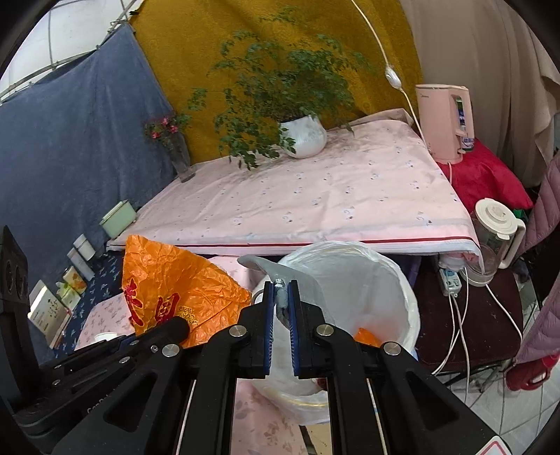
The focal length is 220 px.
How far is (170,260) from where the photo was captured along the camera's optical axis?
14.0 cm

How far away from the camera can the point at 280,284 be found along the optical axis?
12.2 centimetres

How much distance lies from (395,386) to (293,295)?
67 mm

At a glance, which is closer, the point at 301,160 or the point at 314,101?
the point at 314,101

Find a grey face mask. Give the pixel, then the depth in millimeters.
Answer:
(277, 280), 126 millimeters

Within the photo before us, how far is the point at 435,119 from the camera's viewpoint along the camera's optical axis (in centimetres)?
44.0

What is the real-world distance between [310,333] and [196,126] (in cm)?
124.2

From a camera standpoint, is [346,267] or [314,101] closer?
[346,267]

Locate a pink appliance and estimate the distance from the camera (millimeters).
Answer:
(445, 122), 424 millimeters

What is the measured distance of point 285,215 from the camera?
1.474 ft

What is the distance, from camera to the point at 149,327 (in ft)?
0.41

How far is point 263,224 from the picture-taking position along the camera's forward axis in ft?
1.47

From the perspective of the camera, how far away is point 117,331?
0.39 m

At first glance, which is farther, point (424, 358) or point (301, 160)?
point (301, 160)

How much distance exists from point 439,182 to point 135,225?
1124 mm

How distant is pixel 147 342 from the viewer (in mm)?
102

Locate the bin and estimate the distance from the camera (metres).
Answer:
(377, 280), 0.319 metres

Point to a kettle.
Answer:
[493,238]

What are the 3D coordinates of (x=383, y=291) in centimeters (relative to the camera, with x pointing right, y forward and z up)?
(16.5, 31.5, -9.1)

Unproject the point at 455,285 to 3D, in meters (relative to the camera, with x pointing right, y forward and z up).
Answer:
(0.467, 0.433, -0.133)

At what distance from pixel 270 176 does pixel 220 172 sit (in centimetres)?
39.9
